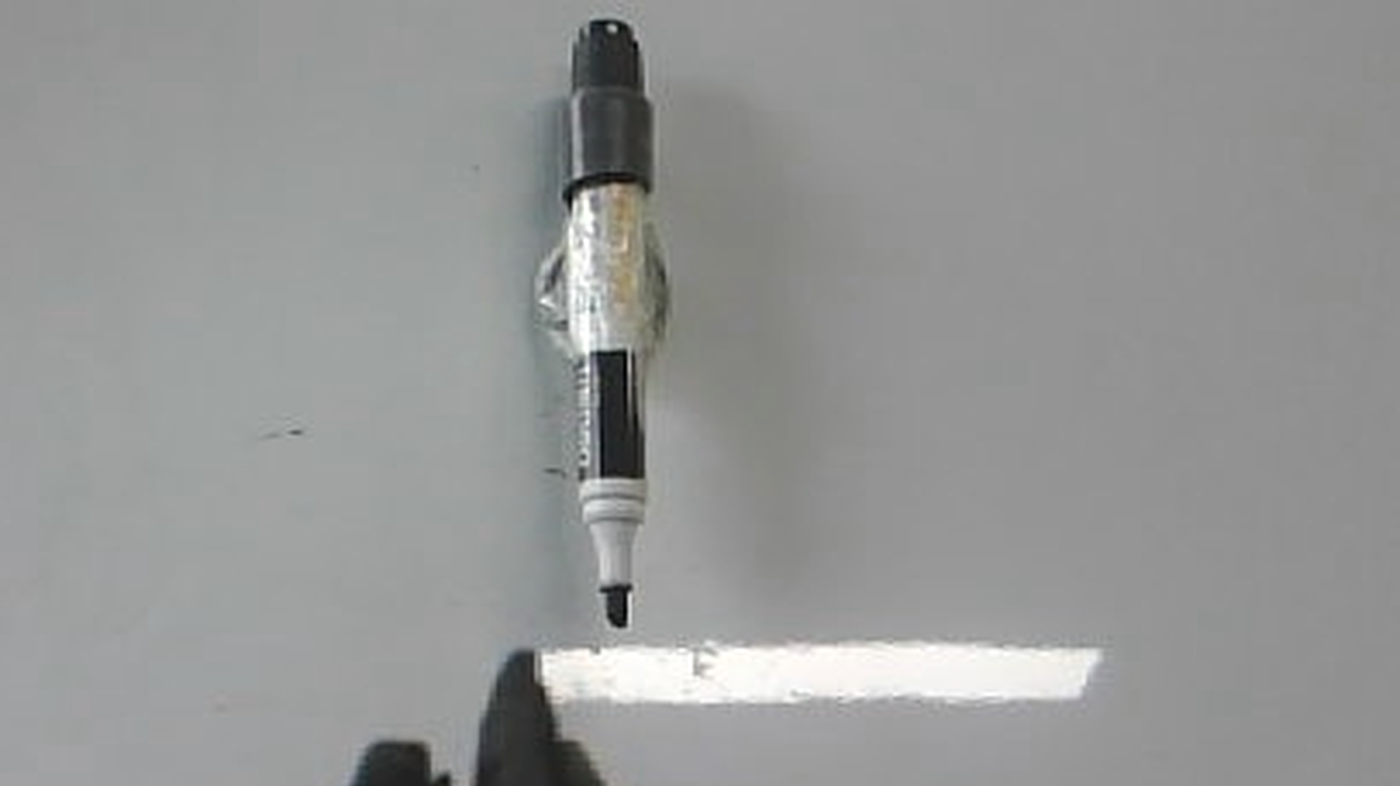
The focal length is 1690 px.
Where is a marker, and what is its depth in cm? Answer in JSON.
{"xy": [605, 294], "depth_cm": 35.9}
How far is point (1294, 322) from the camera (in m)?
0.387
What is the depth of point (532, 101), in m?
0.395
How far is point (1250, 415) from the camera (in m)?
0.383
